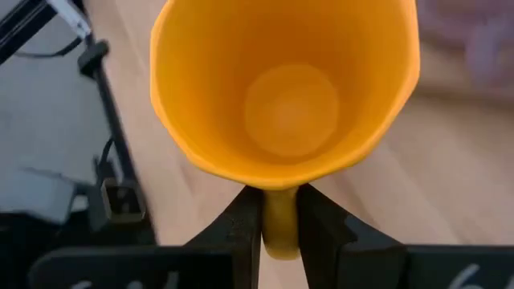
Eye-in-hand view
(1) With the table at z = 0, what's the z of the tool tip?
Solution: 13 centimetres
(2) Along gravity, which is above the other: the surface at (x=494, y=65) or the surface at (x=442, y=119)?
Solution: the surface at (x=494, y=65)
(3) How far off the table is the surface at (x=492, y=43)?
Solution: 4 centimetres
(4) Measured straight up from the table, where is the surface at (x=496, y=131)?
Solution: 0 centimetres
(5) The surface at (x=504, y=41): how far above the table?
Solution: 4 centimetres
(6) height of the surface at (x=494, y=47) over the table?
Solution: 4 centimetres
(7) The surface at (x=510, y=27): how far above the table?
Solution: 4 centimetres
